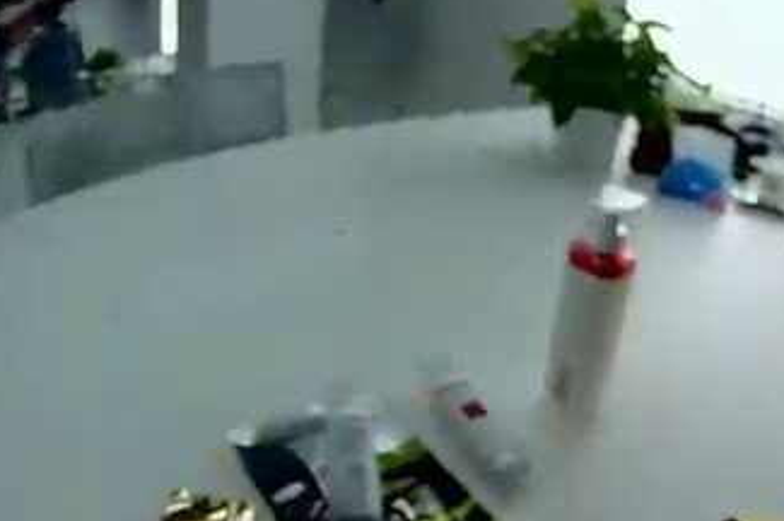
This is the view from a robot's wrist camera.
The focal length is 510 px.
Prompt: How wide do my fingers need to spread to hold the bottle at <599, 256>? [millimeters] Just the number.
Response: 43

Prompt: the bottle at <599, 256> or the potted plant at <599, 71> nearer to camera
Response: bottle

